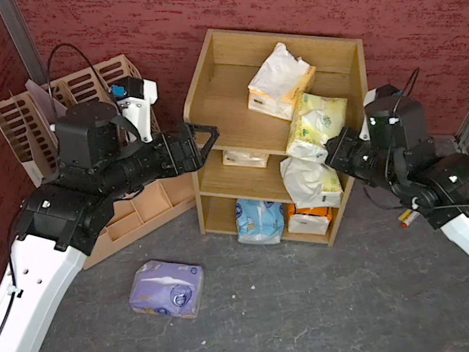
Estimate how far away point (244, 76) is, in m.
0.899
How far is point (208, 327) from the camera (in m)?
0.881
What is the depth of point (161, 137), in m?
0.556
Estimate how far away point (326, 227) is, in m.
0.972
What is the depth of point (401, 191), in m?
0.509
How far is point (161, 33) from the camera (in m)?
1.007
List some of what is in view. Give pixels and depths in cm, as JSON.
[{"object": "small beige tissue box", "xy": [231, 159], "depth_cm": 91.8}, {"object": "purple tissue pack", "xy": [171, 288], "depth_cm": 86.3}, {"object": "lavender paper folder", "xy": [50, 108], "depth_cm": 95.0}, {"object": "blue tissue pack", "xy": [257, 221], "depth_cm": 96.9}, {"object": "wooden slotted desk organizer", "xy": [129, 212], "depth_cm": 98.2}]
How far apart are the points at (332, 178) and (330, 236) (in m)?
0.190
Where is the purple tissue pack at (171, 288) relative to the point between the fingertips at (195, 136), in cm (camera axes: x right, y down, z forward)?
-7.5, 29.6, 20.0
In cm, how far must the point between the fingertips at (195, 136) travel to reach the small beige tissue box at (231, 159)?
26.1
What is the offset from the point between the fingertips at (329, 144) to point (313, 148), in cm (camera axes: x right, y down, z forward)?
-2.8, 0.7, -0.2
